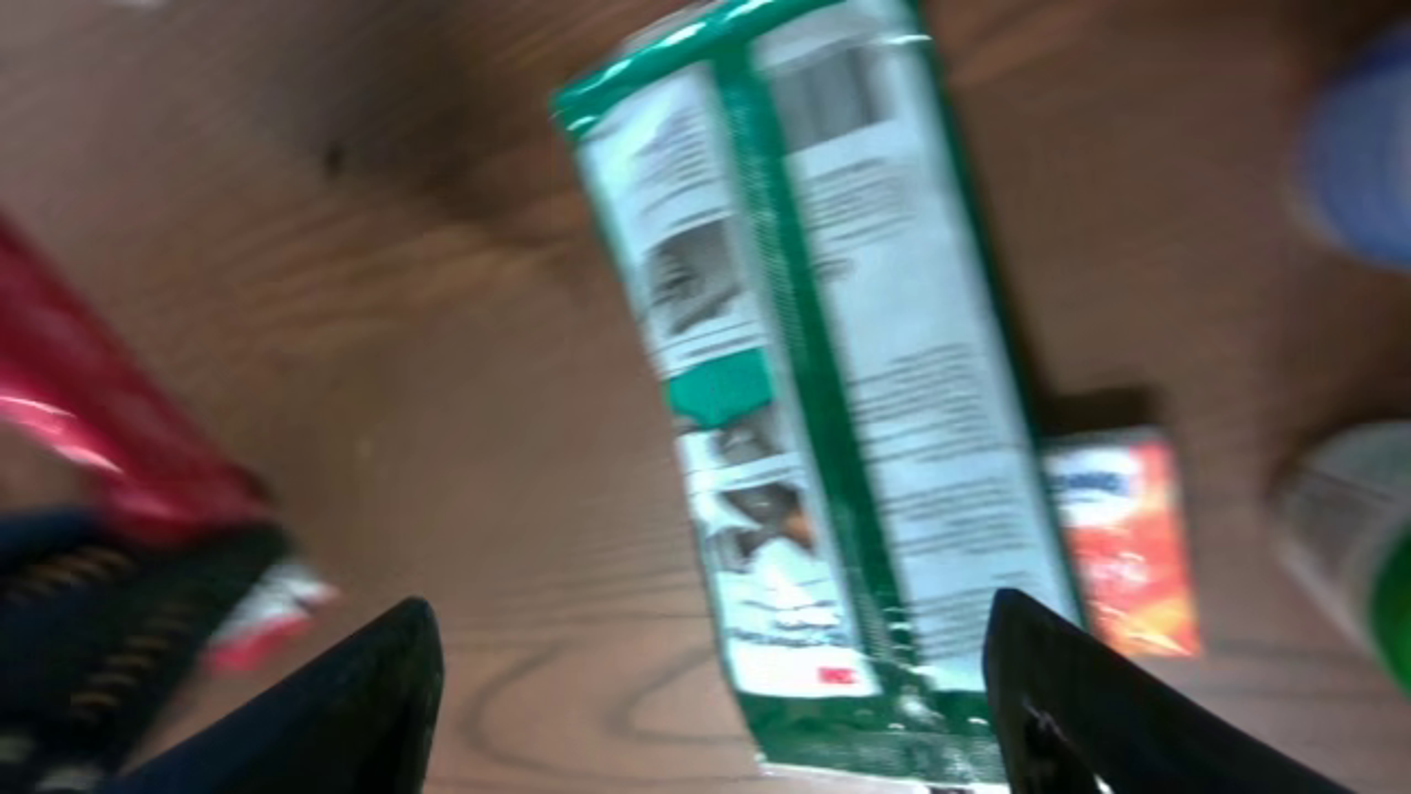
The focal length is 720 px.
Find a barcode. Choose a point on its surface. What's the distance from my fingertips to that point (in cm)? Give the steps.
Where the fingertips would meet: at (697, 656), depth: about 9.5 cm
Barcode: at (825, 89), depth: about 24.2 cm
Ahead = object depth - fingertip depth = 24.2 - 9.5 = 14.7 cm
Right of the fingertips: about 4.3 cm
Down from the fingertips: about -13.8 cm
Distance = sqrt(ahead^2 + right^2 + down^2) = sqrt(14.7^2 + 4.3^2 + (-13.8)^2) = 20.6 cm
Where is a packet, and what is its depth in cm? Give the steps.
Location: (761, 135)
Opposite edges: (677, 441), (1005, 354)
Size in pixels = sqrt((1005 - 677)^2 + (441 - 354)^2) = 339 px
Physical size: about 11.8 cm
Depth = focal length * physical size / size in pixels = 720 * 11.8 / 339 = 25.1 cm
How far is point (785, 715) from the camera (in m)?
0.277
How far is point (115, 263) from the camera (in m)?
0.412
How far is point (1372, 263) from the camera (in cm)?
21.6
